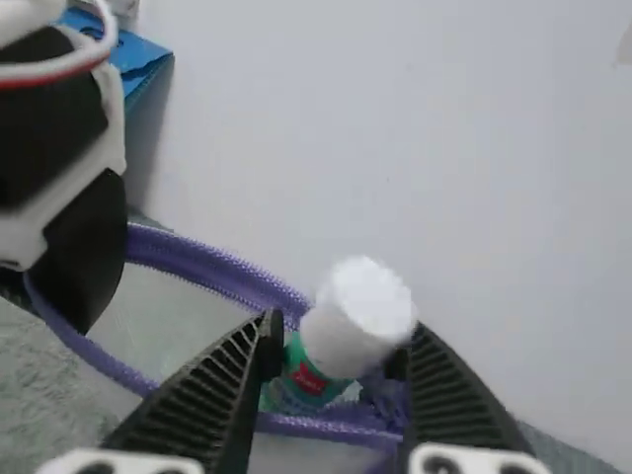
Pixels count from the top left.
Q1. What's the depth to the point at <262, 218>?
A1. 528 mm.

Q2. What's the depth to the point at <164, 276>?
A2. 456 mm.

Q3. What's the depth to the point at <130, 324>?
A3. 375 mm.

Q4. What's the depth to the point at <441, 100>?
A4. 422 mm.

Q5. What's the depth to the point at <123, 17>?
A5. 554 mm.

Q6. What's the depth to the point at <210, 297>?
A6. 445 mm.

